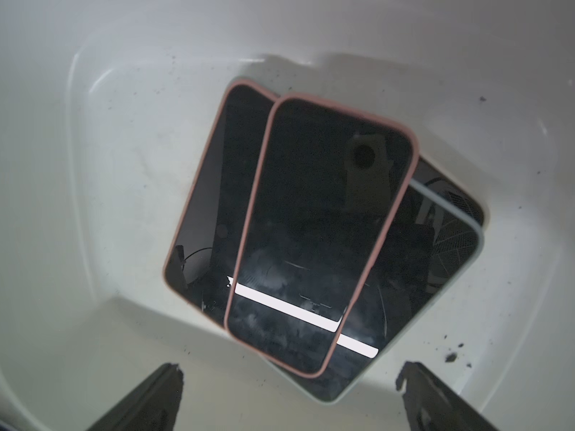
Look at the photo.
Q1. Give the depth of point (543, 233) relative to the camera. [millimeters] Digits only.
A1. 128

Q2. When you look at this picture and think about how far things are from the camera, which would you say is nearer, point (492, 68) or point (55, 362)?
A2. point (492, 68)

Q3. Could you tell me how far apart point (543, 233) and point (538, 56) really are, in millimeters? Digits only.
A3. 83

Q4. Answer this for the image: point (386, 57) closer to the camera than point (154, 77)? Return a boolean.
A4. true

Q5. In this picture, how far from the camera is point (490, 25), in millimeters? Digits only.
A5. 117

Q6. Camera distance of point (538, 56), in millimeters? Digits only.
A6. 114

